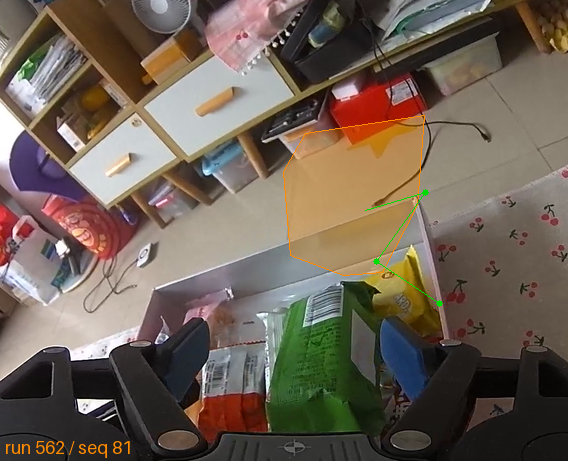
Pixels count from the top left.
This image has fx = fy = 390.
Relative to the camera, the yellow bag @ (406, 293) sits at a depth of 22.8 cm.
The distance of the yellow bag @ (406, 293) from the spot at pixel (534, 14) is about 98.8 cm.
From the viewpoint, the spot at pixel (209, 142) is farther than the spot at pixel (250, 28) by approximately 23.3 cm.
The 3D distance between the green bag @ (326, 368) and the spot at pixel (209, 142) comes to 95.4 cm.
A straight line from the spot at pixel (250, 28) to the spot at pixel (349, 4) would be 23.4 cm long.
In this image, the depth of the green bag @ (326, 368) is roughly 16.1 cm.
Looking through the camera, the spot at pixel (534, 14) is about 76.3 cm away.
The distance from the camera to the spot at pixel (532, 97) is 72.5 cm.
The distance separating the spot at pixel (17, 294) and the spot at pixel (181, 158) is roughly 139.6 cm.
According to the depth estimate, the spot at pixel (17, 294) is 173.0 cm from the camera.
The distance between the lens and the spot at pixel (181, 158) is 108.4 cm.
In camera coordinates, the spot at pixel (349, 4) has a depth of 79.1 cm.
